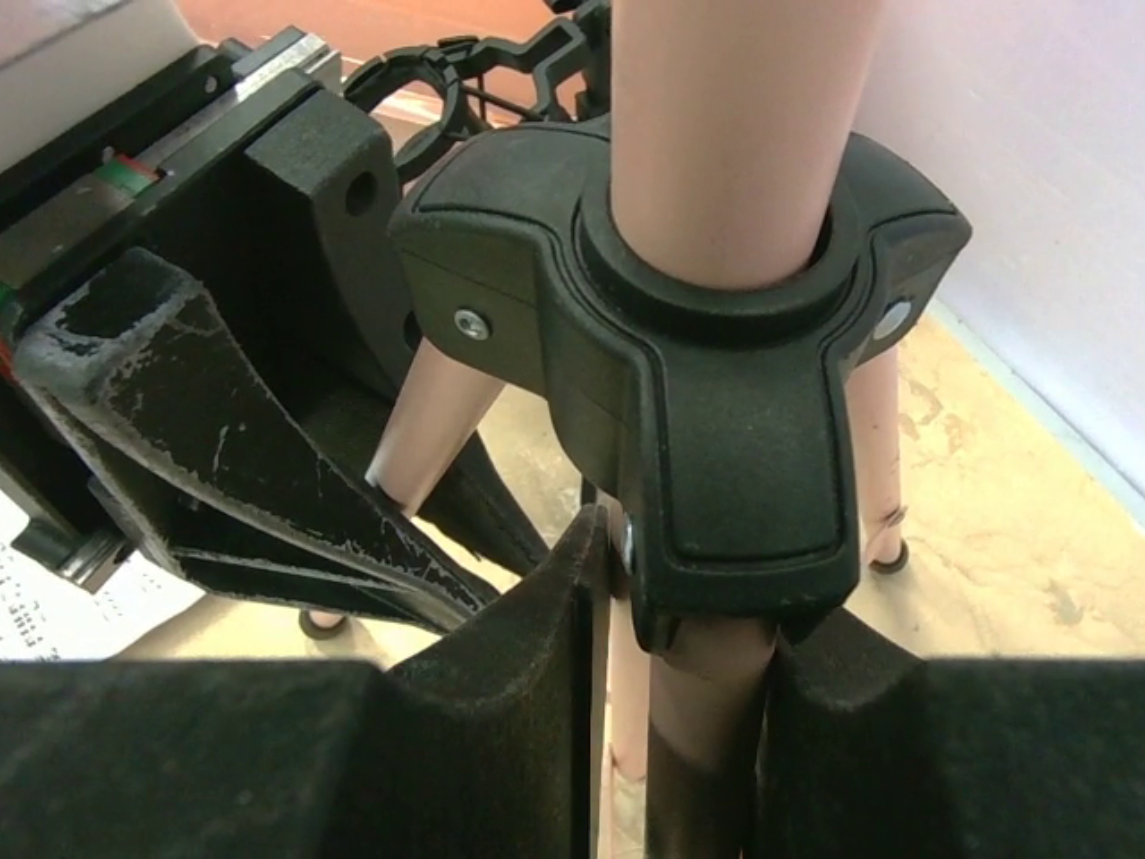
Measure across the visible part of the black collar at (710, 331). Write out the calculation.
Actual span ~ 6.1 cm
Edge pixels: (559, 438), (925, 180)
Span in pixels = sqrt((925 - 559)**2 + (438 - 180)**2) = 448 px
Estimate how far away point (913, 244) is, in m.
0.10
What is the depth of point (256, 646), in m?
0.34
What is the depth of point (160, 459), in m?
0.11
